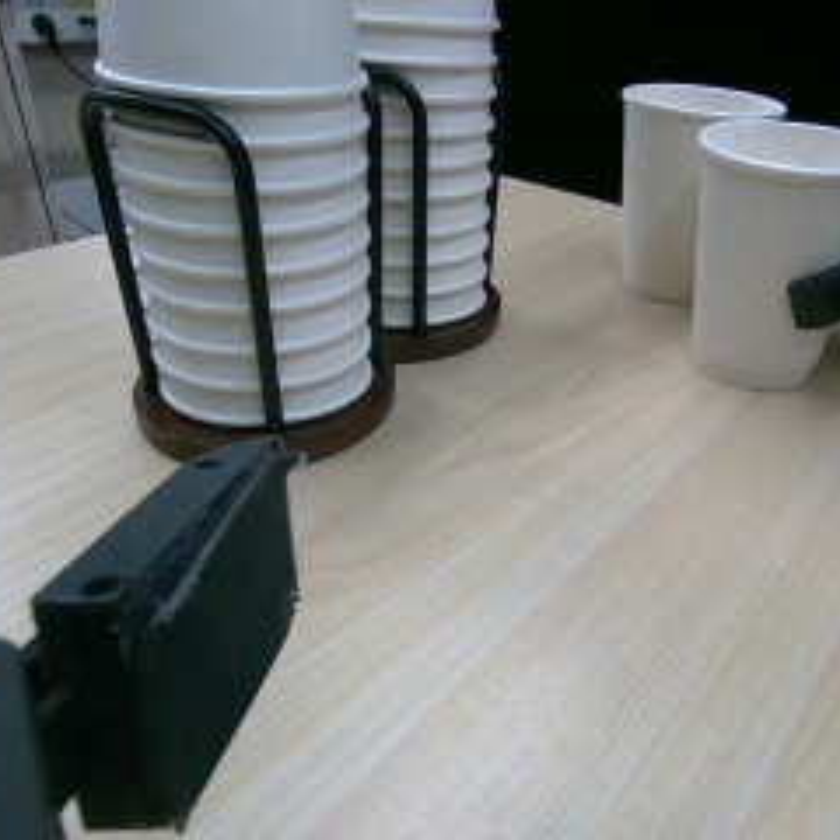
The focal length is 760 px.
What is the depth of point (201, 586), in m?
0.073
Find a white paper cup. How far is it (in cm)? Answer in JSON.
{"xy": [789, 246], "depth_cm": 32.3}
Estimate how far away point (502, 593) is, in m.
0.242
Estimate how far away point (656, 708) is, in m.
0.209
